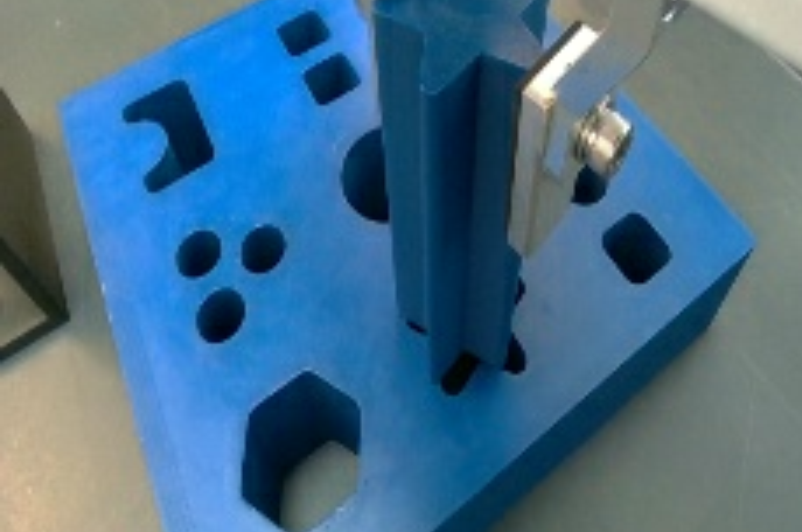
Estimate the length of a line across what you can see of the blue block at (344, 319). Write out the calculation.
Real span ≈ 23.8 cm
Edge pixels: (121, 70), (509, 503)
Apparent span = √((509 - 121)² + (503 - 70)²) = 581 px
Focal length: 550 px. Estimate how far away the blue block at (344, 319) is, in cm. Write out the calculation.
Depth = focal length × real span / apparent span = 550 × 23.8 / 581 = 22.5 cm
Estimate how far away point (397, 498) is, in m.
0.18
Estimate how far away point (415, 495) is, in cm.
17.6
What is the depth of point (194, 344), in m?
0.20
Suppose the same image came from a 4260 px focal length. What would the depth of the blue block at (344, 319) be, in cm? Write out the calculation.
Depth = focal length × real span / apparent span = 4260 × 23.8 / 581 = 174.5 cm
